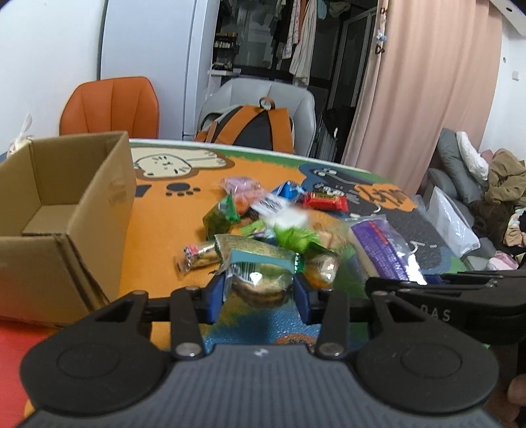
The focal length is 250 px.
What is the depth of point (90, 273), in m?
0.119
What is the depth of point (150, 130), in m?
0.942
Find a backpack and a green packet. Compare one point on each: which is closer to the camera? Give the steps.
Backpack: at (252, 126), depth ≈ 80.9 cm
Green packet: at (223, 216), depth ≈ 24.5 cm
Comparison: 24.5 < 80.9
Closer: green packet
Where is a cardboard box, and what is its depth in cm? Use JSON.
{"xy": [68, 191], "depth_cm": 25.5}
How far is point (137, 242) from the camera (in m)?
0.246
